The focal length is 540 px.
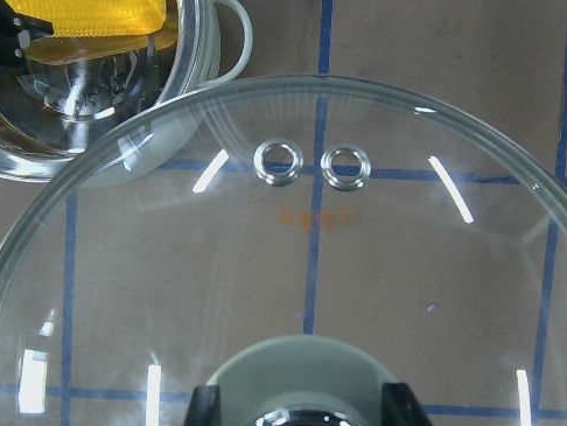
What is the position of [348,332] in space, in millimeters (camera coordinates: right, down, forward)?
(64, 118, 537)

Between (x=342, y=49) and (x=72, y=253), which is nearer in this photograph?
(x=72, y=253)

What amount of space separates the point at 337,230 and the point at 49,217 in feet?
1.156

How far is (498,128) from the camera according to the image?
52.7 cm

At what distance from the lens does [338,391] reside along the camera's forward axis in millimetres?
149

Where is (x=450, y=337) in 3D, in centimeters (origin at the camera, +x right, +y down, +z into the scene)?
(16.3, 12.2, 53.2)

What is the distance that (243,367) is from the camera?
15.3 cm

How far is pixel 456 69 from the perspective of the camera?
520 millimetres

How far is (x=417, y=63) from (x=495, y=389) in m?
0.325

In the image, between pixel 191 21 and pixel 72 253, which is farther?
pixel 191 21

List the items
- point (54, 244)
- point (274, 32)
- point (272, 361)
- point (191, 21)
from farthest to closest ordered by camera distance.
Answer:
point (274, 32) → point (191, 21) → point (54, 244) → point (272, 361)

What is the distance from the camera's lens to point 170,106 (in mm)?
193

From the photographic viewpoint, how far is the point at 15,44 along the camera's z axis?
33.2 cm

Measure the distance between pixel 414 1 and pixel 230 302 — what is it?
330 mm

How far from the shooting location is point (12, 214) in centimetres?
52.0

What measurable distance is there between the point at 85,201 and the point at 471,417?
46.8 cm

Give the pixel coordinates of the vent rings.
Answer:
(279, 160)

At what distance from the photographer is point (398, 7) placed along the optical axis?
20.18 inches
